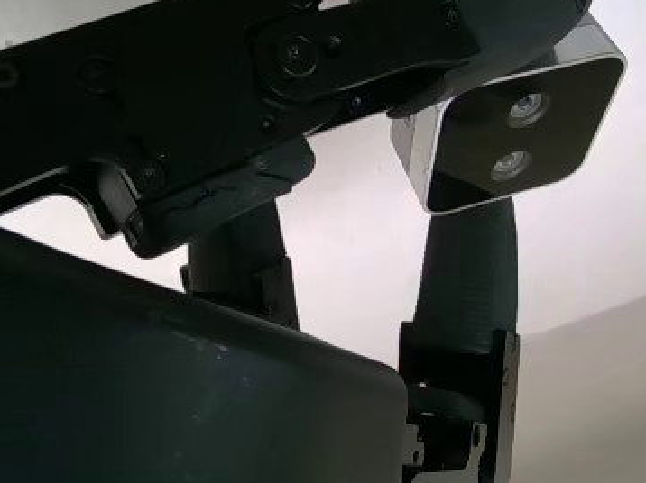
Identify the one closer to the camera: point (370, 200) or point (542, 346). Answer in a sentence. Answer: Between point (370, 200) and point (542, 346), the one more in the foreground is point (370, 200).
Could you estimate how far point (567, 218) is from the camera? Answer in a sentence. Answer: Point (567, 218) lies at roughly 495 millimetres from the camera.
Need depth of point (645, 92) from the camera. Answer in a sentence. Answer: The scene depth at point (645, 92) is 374 millimetres.
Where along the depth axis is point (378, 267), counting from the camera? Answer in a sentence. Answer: The scene depth at point (378, 267) is 454 millimetres.
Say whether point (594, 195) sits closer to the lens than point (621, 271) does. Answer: Yep
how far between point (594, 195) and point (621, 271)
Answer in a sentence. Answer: distance from point (594, 195) to point (621, 271) is roughly 210 millimetres
